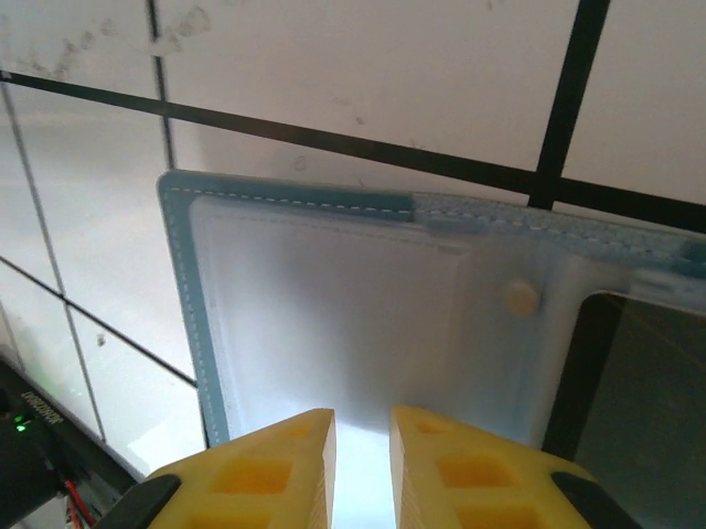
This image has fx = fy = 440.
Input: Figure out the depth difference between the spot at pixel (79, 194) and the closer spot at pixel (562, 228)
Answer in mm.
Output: 94
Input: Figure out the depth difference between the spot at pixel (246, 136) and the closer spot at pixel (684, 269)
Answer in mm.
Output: 43
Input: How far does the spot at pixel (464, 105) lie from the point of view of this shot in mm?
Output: 74
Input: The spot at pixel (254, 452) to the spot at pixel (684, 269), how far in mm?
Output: 71
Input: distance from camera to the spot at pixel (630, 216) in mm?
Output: 66
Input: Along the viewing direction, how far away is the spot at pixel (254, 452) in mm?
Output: 70
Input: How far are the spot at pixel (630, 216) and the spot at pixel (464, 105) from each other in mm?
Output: 32
